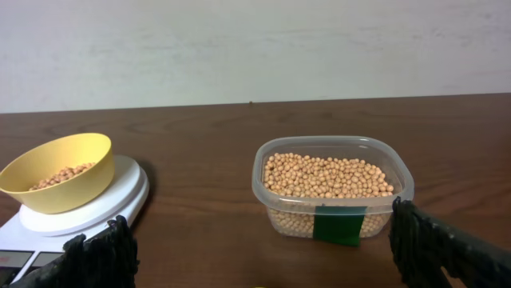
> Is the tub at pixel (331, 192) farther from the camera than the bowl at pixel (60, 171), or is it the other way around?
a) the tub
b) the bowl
b
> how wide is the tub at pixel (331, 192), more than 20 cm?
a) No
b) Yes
a
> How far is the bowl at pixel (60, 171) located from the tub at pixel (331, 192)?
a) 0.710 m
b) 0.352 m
b
